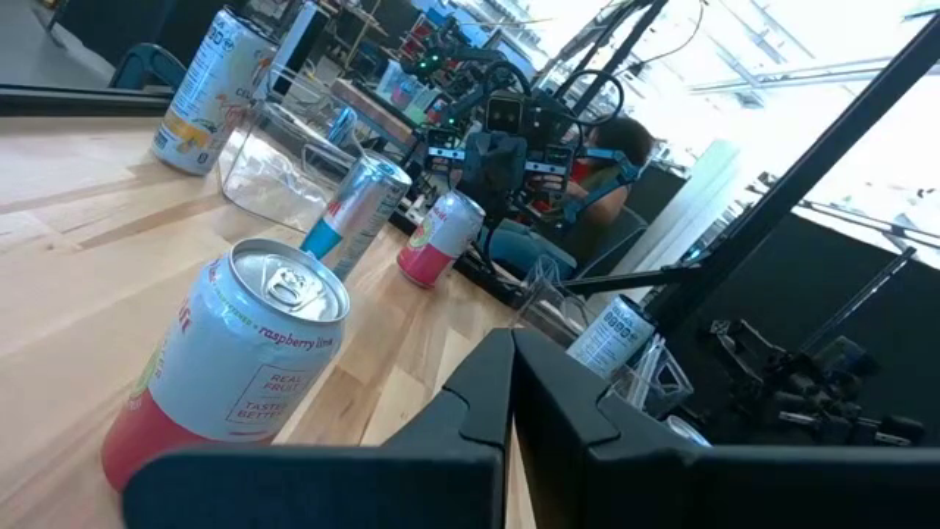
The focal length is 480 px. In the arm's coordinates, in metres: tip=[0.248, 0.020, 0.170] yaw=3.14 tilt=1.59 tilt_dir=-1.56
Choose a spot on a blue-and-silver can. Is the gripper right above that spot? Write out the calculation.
Blue-and-silver can: pixel (376, 182)
Where the gripper would land: below the image
Gap right in the image ≈ -0.071 m
Gap up in the image ≈ 0.307 m
Image right, in the arm's axes = (cos(yaw), sin(yaw)) = (cos(3.14), sin(3.14)) = (-1.000, 0.002)
Image up, in the arm's axes = (-sin(yaw), cos(yaw)) = (-0.002, -1.000)
Move = gap right * image right + gap up * image up = -0.071 * (-1.000, 0.002) + 0.307 * (-0.002, -1.000) = (0.070, -0.307) m
Target = tip + move = (0.248, 0.020) + (0.070, -0.307) = (0.318, -0.287) m
Length of the move = sqrt(0.070^2 + (-0.307)^2) = 0.315 m
Lined up (within 0.02 m)? 0.315 >= 0.02, so no
